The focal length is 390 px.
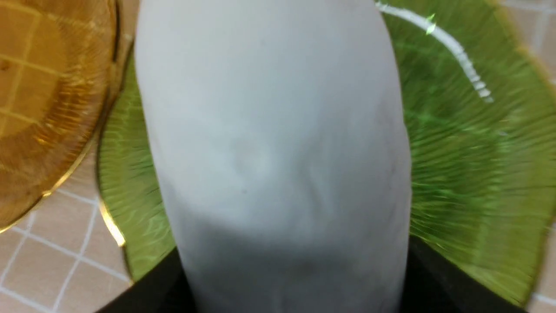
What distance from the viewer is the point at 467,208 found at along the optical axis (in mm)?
248

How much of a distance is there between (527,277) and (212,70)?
24.3 cm

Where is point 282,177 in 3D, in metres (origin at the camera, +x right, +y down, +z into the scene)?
(-0.001, 0.003, 0.078)

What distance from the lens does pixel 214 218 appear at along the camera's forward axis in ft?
0.271

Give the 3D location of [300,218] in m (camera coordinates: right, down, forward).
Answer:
(0.003, 0.011, 0.080)

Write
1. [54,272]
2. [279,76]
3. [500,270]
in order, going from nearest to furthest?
[279,76] → [500,270] → [54,272]

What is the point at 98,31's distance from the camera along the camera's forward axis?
0.967 feet

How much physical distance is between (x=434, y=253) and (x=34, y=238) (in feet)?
1.003

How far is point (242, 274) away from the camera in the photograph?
0.085 meters

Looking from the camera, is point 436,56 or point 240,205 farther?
point 436,56

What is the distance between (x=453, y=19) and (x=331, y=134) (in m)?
0.198

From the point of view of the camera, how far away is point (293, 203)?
0.079 meters

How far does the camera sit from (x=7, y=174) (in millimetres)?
300

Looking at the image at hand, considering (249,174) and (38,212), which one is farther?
(38,212)

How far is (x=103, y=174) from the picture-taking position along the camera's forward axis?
26.0 centimetres

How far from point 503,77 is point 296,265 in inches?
8.75

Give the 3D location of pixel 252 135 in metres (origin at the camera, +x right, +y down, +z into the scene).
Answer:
(-0.007, -0.005, 0.076)

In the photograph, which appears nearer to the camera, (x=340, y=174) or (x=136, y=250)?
(x=340, y=174)

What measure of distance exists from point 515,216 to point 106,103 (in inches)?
11.18

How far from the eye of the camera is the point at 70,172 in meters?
0.298

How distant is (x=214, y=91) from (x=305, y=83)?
18mm

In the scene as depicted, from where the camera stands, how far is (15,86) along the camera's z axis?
313 millimetres

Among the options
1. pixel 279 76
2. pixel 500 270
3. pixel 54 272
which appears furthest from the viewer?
pixel 54 272
